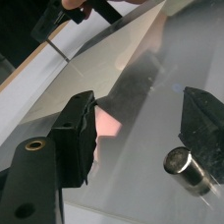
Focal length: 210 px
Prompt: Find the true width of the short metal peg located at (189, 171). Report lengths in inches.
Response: 0.4

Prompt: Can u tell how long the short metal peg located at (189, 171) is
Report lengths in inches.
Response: 0.9

